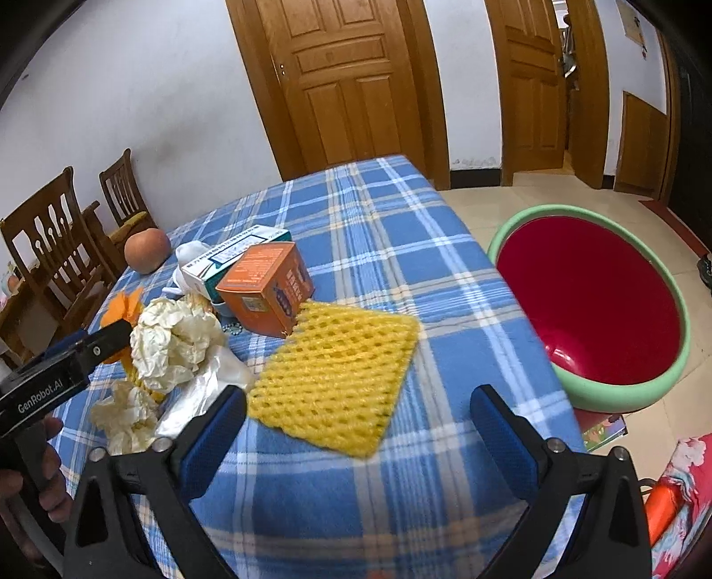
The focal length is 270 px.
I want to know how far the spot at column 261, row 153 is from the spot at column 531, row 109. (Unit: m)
1.870
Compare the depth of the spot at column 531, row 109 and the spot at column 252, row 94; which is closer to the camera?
spot at column 252, row 94
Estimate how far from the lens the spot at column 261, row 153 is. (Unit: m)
1.310
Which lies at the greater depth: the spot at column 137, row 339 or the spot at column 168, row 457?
spot at column 137, row 339
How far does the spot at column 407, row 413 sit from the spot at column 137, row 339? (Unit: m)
0.147
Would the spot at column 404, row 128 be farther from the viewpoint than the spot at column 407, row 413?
yes
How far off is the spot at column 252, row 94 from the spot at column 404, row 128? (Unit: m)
0.922
